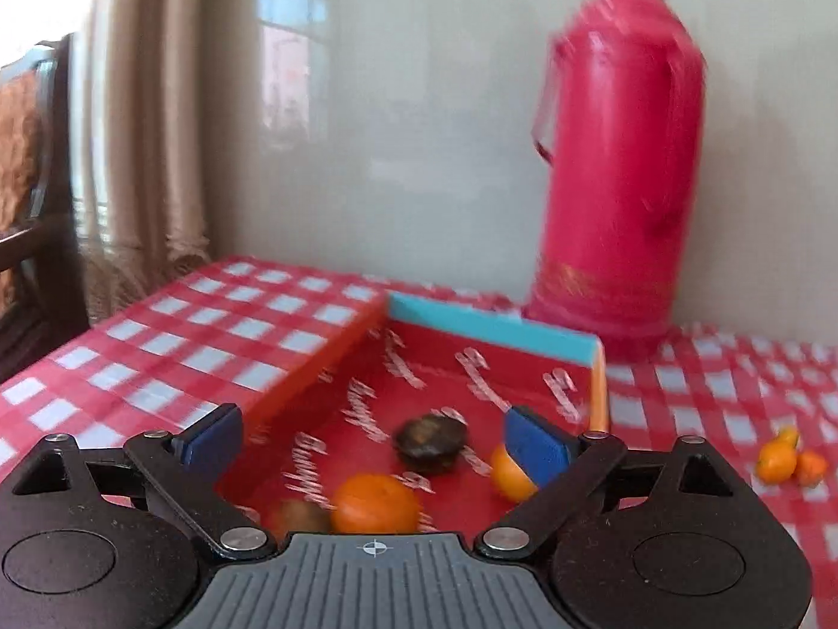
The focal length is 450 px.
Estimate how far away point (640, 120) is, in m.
0.285
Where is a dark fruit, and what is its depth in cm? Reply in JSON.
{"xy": [428, 441], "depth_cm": 24.2}
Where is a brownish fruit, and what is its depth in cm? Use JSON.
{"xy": [303, 514], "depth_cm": 18.2}
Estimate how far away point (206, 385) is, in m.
0.325
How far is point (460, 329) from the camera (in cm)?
33.7
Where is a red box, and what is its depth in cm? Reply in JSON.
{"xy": [495, 321], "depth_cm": 32.4}
